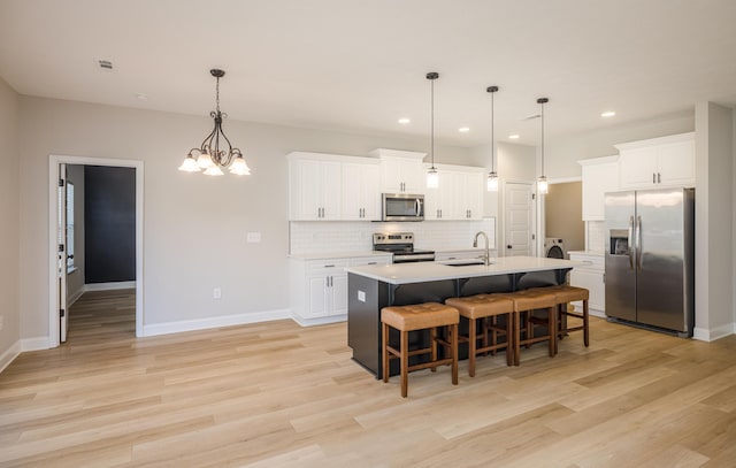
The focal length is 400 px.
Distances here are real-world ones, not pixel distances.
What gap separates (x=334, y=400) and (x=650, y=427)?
2163 mm

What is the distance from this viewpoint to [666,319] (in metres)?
4.80

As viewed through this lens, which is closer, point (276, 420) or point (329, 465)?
point (329, 465)

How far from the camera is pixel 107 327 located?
5270 mm

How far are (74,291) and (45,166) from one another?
148 inches

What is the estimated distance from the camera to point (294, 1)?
2506mm

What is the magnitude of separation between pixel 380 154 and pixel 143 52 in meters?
3.40

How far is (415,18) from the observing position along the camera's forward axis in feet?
8.92

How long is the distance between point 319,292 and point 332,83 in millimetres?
2612

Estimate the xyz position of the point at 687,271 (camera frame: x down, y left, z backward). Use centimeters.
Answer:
(44, -370, -465)

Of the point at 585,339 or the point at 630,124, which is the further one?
the point at 630,124

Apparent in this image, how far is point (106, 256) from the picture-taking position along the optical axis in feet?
27.2

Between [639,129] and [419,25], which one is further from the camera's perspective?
[639,129]

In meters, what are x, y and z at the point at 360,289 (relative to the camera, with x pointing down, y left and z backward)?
(0.53, 0.07, -3.82)

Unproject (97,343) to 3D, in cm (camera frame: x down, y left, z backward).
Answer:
(124, 308, -456)

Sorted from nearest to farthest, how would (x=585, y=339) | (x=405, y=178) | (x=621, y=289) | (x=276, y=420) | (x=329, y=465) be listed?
(x=329, y=465) < (x=276, y=420) < (x=585, y=339) < (x=621, y=289) < (x=405, y=178)

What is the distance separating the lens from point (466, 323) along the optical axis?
3.98m

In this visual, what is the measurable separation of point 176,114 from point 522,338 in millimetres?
4823

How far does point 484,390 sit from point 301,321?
275cm

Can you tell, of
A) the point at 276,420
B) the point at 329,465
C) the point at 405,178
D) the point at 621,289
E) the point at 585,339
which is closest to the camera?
the point at 329,465

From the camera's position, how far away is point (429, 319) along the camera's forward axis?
324cm

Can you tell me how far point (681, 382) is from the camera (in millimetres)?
3381

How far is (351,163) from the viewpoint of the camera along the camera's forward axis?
577 cm
